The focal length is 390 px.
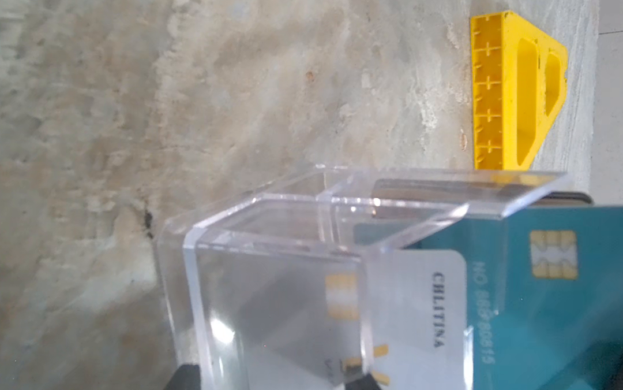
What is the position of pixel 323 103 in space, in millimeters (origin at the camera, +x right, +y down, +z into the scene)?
(3, -30, 134)

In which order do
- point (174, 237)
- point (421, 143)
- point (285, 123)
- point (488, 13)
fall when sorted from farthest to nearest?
point (488, 13)
point (421, 143)
point (285, 123)
point (174, 237)

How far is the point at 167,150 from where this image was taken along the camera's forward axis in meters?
0.090

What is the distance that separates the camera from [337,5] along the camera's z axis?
0.132 meters

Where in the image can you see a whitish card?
(423,331)

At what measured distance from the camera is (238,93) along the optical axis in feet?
0.341

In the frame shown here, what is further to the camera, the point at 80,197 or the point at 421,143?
the point at 421,143

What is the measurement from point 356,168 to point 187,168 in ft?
0.249

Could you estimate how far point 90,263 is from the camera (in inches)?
3.15

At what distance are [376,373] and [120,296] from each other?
6.9 centimetres

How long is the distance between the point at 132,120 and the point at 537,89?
25.9 cm

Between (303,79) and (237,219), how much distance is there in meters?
0.047

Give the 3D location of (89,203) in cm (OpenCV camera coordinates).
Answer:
(-4.8, 0.2, 7.9)

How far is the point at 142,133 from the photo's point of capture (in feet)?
0.279

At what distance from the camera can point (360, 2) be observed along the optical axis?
5.63 inches

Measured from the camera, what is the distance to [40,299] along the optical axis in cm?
7.4

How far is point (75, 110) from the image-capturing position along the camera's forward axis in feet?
0.244

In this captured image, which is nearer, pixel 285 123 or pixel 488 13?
pixel 285 123
